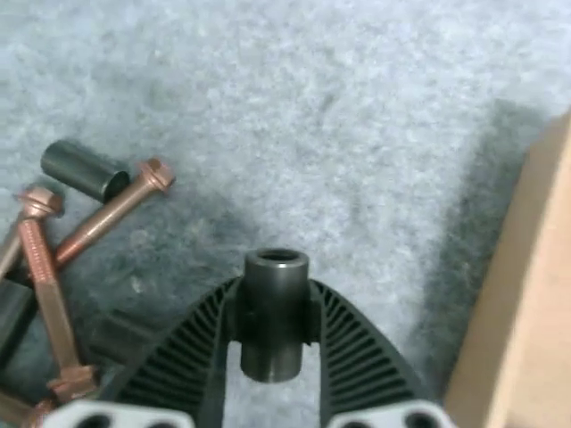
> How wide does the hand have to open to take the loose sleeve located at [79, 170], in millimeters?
18 millimeters.
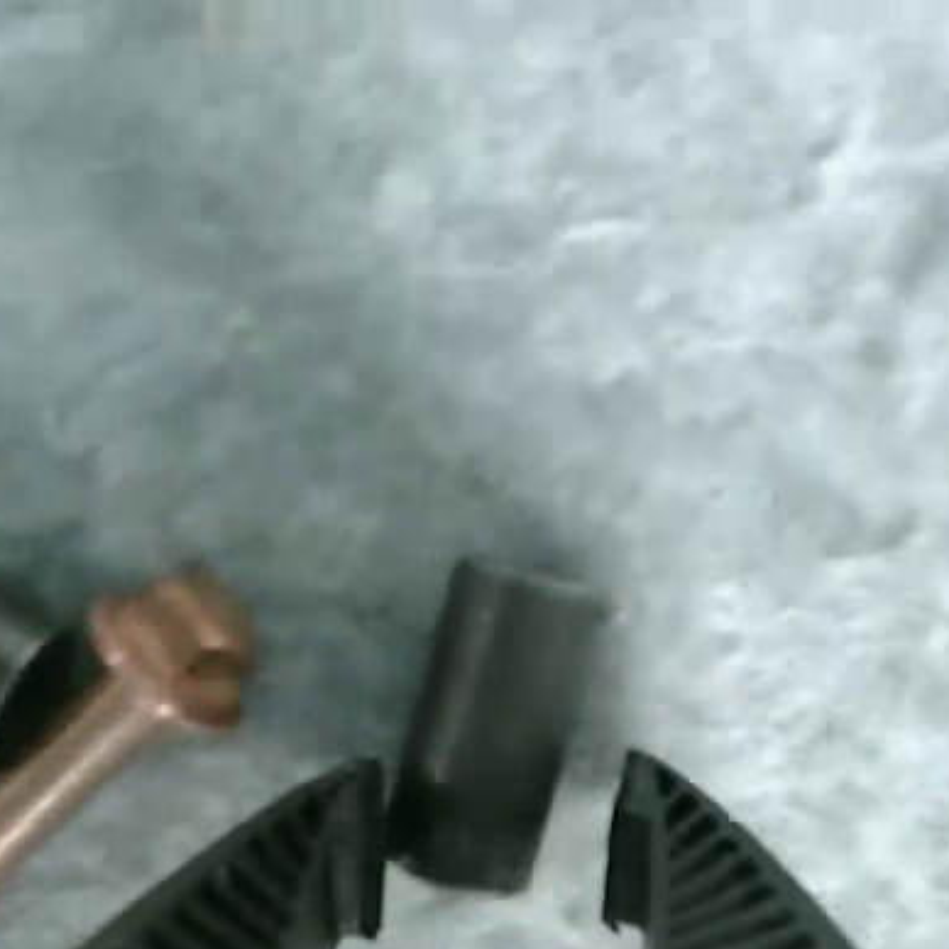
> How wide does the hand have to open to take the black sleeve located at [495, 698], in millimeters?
17 millimeters.
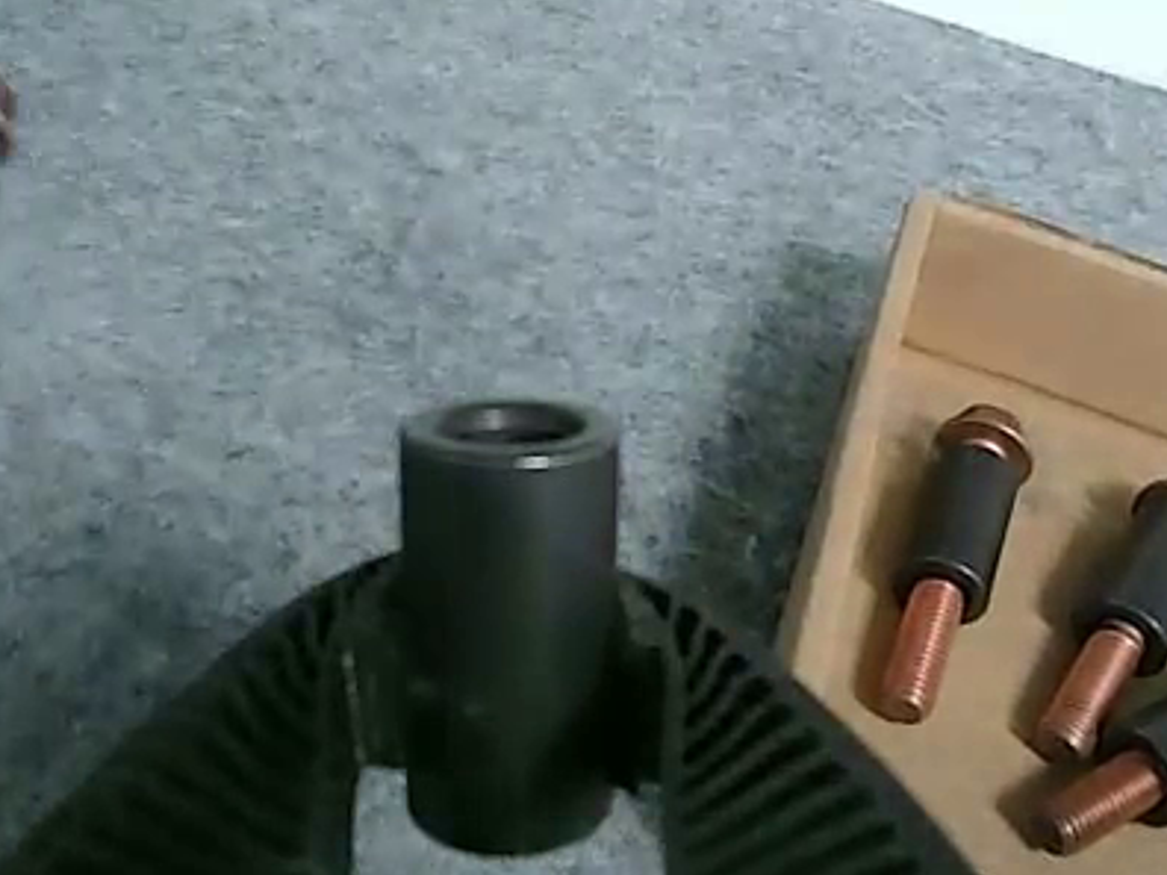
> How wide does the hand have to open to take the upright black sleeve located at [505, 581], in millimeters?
21 millimeters.
